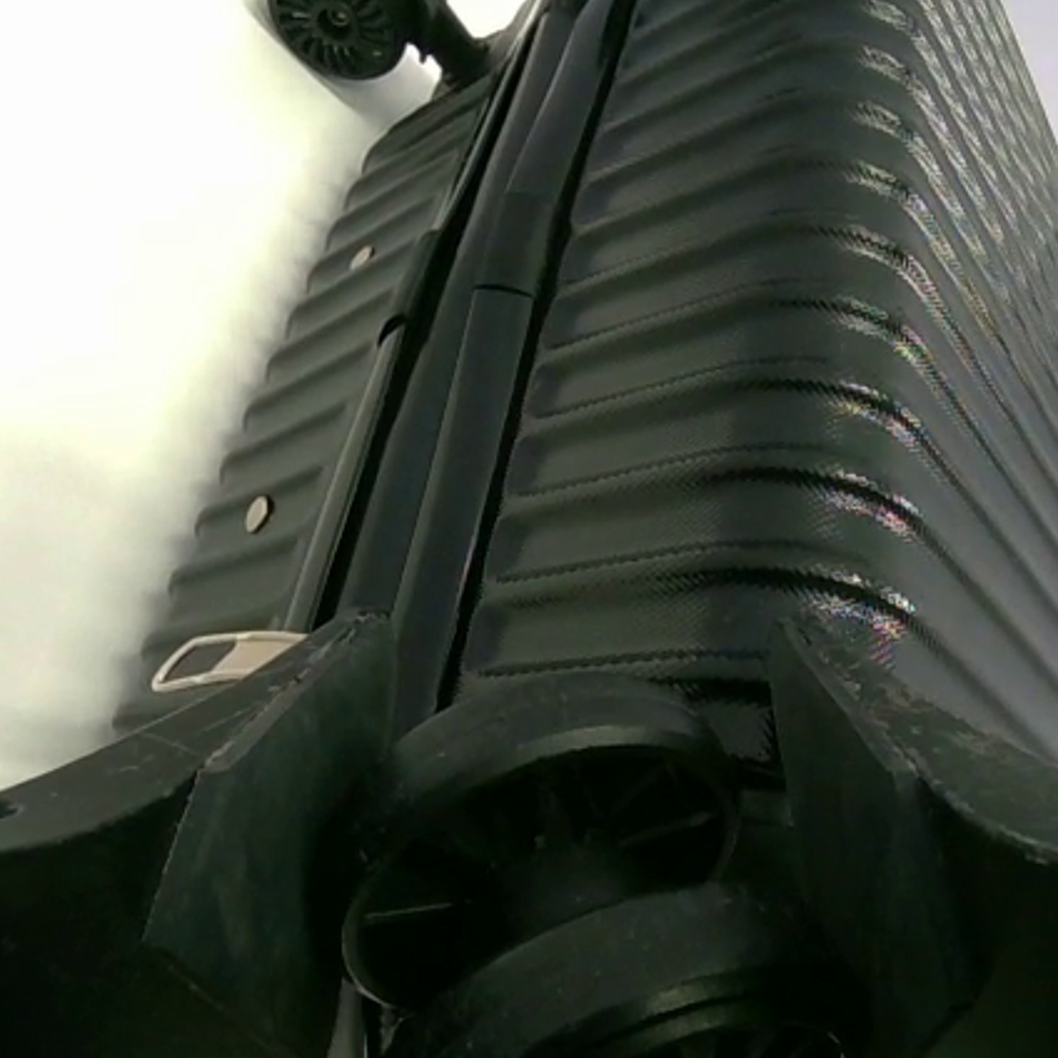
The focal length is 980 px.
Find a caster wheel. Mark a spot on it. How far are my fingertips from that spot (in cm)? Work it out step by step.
Where the fingertips would meet: at (585, 624), depth ≈ 14.9 cm
Caster wheel: at (547, 802), depth ≈ 11.3 cm
Ahead = object depth − fingertip depth = 11.3 − 14.9 = -3.6 cm
Right of the fingertips ≈ -0.3 cm
Down from the fingertips ≈ 1.7 cm
Straight-line distance = √(ahead² + right² + down²) = √((-3.6)² + (-0.3)² + 1.7²) = 4.0 cm
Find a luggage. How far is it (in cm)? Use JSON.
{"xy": [707, 330], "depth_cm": 19.5}
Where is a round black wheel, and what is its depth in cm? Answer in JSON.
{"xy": [335, 6], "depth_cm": 36.1}
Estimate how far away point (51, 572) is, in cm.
26.7
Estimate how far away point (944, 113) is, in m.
0.248
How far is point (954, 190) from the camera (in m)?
0.241
